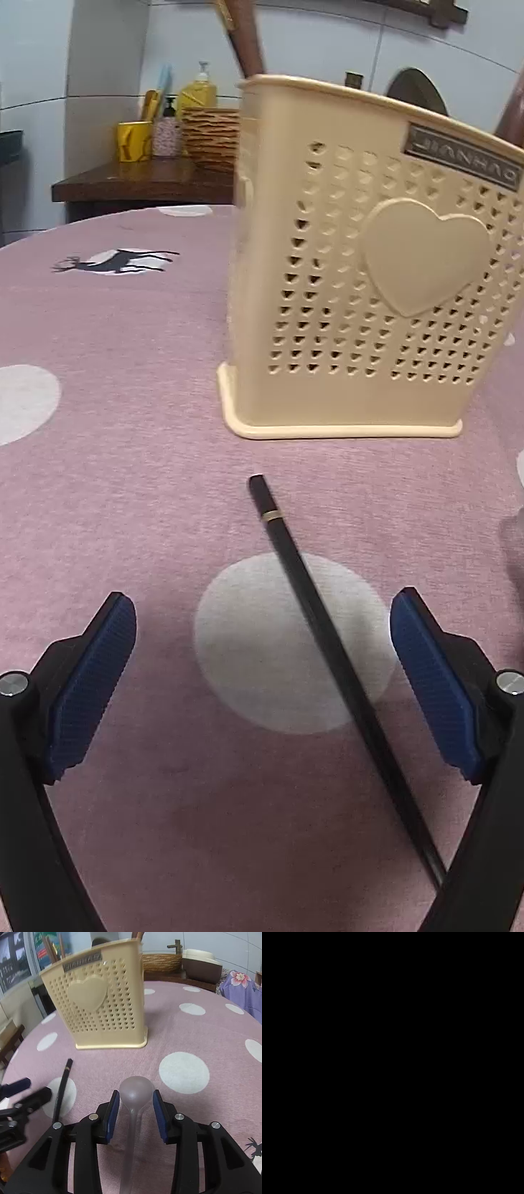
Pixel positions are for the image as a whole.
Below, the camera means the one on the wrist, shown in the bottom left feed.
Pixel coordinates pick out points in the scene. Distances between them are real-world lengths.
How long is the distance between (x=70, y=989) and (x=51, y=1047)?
167 millimetres

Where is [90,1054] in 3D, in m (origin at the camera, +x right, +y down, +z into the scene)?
(-0.069, -0.014, 0.203)

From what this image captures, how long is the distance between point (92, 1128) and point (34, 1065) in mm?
243

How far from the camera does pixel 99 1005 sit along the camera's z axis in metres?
0.143

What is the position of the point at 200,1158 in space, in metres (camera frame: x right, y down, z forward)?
(0.069, 0.097, 0.082)

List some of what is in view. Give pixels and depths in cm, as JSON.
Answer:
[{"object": "translucent plastic spoon", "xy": [135, 1099], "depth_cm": 12.7}]

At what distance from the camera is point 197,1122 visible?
0.358 ft

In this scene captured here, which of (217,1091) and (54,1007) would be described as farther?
(54,1007)

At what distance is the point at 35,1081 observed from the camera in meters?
0.183

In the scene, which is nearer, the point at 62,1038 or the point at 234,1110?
the point at 234,1110

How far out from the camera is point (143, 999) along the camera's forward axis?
0.150m

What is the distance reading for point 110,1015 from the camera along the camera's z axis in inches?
6.19

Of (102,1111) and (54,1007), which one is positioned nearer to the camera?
(102,1111)

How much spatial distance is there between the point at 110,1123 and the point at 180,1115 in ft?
0.158

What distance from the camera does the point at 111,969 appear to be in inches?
4.10

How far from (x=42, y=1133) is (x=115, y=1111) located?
12.6cm

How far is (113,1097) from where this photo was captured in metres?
0.104

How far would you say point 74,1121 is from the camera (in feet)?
0.423
